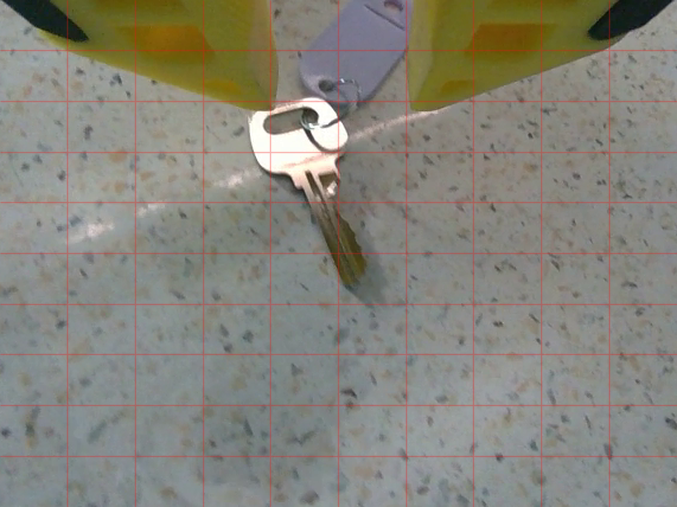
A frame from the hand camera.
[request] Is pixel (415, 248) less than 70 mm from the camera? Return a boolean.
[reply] false
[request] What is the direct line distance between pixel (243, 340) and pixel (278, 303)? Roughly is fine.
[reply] about 11 mm
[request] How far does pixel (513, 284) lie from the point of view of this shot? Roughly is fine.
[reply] about 117 mm
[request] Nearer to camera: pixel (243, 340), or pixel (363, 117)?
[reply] pixel (243, 340)
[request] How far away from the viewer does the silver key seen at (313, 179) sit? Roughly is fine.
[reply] about 118 mm
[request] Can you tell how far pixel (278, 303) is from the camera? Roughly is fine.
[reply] about 107 mm
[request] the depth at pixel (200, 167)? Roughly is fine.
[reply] about 116 mm
